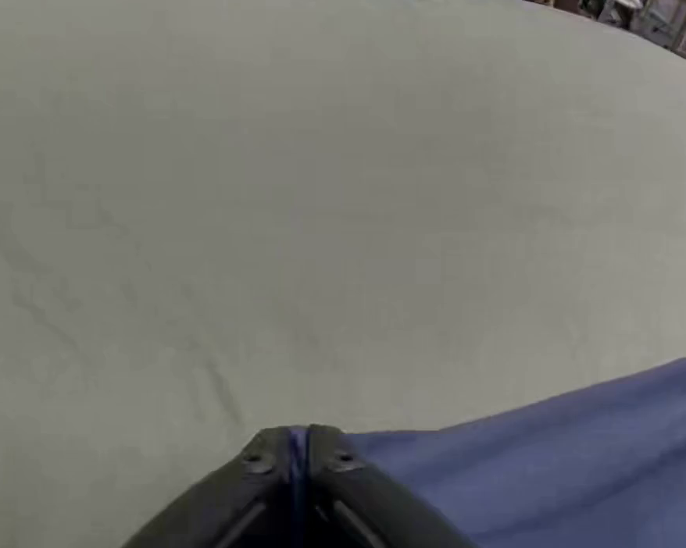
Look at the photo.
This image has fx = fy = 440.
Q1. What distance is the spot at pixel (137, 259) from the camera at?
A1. 220 millimeters.

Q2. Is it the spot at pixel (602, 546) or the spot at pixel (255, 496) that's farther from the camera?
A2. The spot at pixel (602, 546) sits farther back.

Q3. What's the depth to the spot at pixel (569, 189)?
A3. It's 345 millimeters away.

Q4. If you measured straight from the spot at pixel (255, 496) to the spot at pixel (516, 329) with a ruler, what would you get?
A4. It's about 197 millimeters.

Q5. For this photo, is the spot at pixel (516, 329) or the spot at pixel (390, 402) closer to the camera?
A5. Should be the spot at pixel (390, 402).

